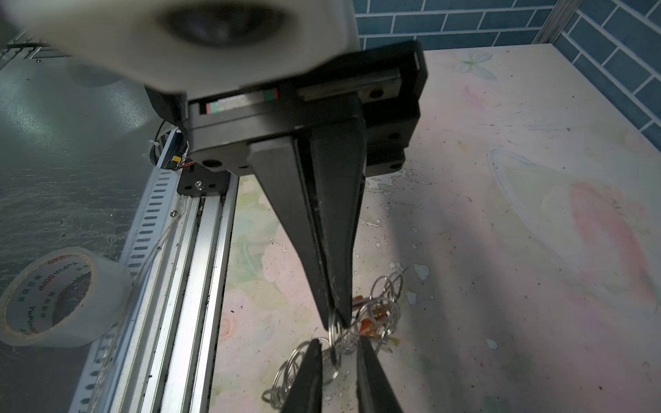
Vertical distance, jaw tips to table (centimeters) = 18.4
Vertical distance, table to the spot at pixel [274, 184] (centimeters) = 22.4
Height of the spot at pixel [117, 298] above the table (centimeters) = 1.8
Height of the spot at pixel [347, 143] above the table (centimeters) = 23.2
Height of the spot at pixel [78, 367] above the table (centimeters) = 0.0
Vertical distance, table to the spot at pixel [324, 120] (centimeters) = 23.6
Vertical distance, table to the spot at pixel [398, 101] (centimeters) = 22.9
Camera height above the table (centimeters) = 29.0
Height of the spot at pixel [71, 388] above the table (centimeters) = 0.0
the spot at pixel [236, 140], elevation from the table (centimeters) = 23.1
